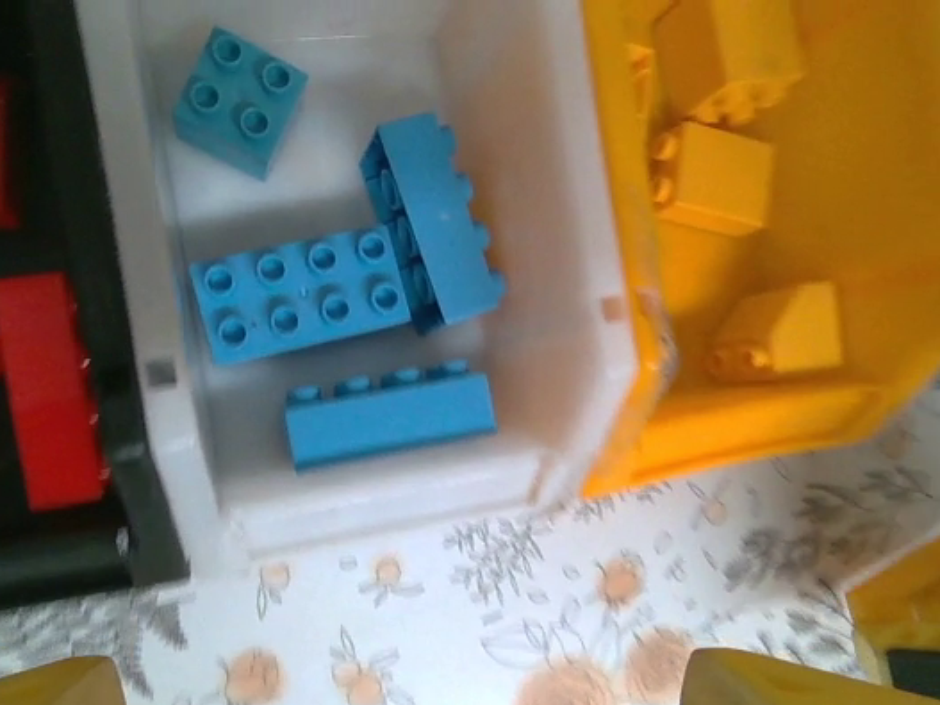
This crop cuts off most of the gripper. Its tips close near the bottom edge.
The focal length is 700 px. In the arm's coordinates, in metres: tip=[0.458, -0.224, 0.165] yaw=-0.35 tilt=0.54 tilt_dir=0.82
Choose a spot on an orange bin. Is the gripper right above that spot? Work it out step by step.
Orange bin: pixel (812, 420)
Spot straight below the gripper: (312, 561)
Gap right in the image ≈ 0.170 m
Gap up in the image ≈ 0.041 m
Image right, in the arm's axes = (cos(yaw), sin(yaw)) = (cos(-0.35), sin(-0.35)) = (0.939, -0.343)
Image up, in the arm's axes = (-sin(yaw), cos(yaw)) = (0.343, 0.939)
Move = gap right · image right + gap up · image up = 0.170 · (0.939, -0.343) + 0.041 · (0.343, 0.939) = (0.174, -0.020) m
Goal = tip + move = (0.458, -0.224) + (0.174, -0.020) = (0.632, -0.244) m
Length of the move = √(0.174² + (-0.020)²) = 0.175 m
Lined up (within 0.02 m)? 0.175 ≥ 0.02, so no
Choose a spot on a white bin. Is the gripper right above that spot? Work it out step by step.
White bin: pixel (527, 375)
Spot straight below the gripper: (312, 561)
Gap right in the image ≈ 0.068 m
Gap up in the image ≈ 0.056 m
Image right, in the arm's axes = (cos(yaw), sin(yaw)) = (cos(-0.35), sin(-0.35)) = (0.939, -0.343)
Image up, in the arm's axes = (-sin(yaw), cos(yaw)) = (0.343, 0.939)
Move = gap right · image right + gap up · image up = 0.068 · (0.939, -0.343) + 0.056 · (0.343, 0.939) = (0.083, 0.029) m
Goal = tip + move = (0.458, -0.224) + (0.083, 0.029) = (0.541, -0.195) m
Length of the move = √(0.083² + 0.029²) = 0.088 m
Lined up (within 0.02 m)? 0.088 ≥ 0.02, so no
